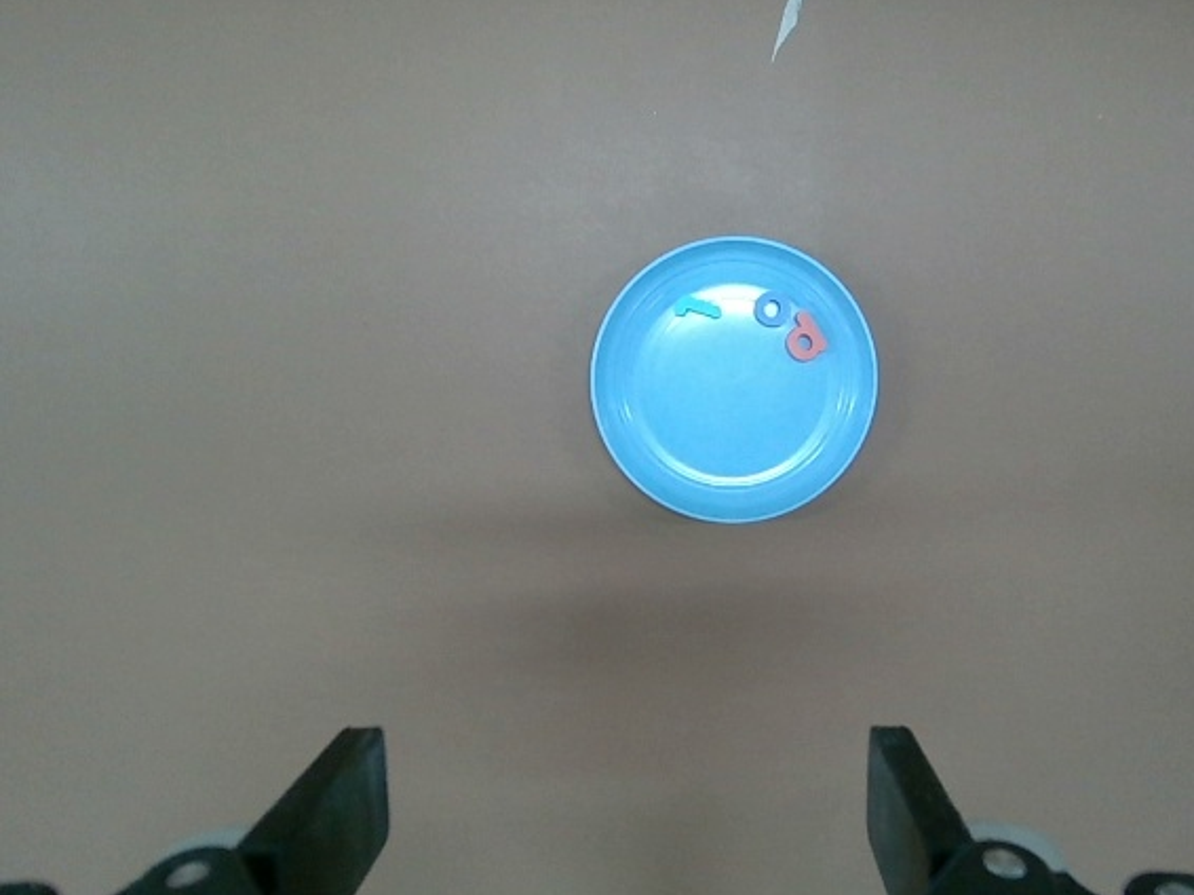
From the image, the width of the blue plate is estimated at 19.9 cm.
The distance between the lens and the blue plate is 58.3 cm.
